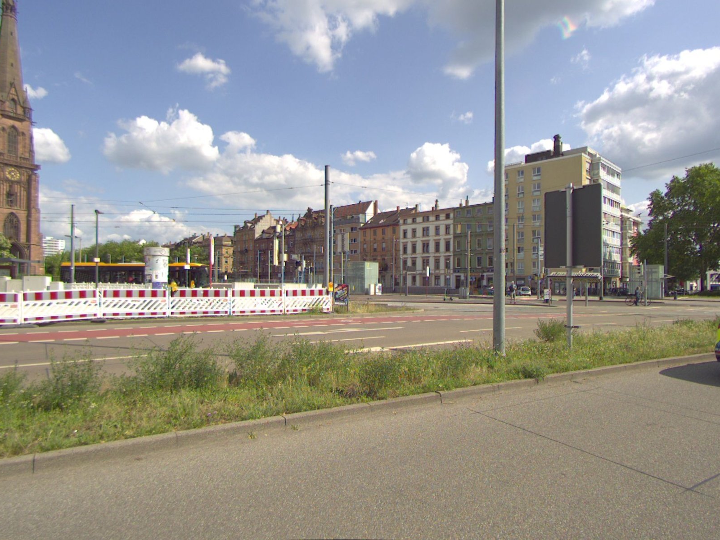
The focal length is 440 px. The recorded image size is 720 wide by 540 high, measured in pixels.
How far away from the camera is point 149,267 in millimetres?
20214

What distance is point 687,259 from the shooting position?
70.8m

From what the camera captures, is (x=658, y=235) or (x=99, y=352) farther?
(x=658, y=235)

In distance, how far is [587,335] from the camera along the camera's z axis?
1102 centimetres

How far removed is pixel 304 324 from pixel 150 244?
10.6m

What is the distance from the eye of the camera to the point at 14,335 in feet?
33.6

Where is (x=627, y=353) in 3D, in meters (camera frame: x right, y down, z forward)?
(4.71, 1.42, 7.97)

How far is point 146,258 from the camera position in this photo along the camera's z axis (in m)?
20.2

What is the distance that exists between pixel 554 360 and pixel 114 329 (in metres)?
11.0

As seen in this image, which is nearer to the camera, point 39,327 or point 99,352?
point 99,352

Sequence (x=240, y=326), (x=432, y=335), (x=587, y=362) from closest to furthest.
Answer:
(x=587, y=362), (x=432, y=335), (x=240, y=326)

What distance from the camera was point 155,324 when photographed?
13101 mm

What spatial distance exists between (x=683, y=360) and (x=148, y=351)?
10197 millimetres

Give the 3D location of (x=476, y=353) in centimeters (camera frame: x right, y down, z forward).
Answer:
(194, 135, 751)

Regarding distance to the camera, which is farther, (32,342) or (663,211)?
(663,211)

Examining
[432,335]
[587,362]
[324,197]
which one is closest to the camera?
[587,362]

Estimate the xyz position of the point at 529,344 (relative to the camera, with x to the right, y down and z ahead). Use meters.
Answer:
(3.78, 1.59, 10.05)

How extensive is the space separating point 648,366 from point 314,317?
34.5 feet

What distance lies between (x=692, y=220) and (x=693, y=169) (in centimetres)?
771

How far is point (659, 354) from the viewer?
8.11 m

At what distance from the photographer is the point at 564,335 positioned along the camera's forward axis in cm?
910

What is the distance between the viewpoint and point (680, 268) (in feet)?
217

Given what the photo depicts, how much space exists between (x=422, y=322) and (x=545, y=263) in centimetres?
591
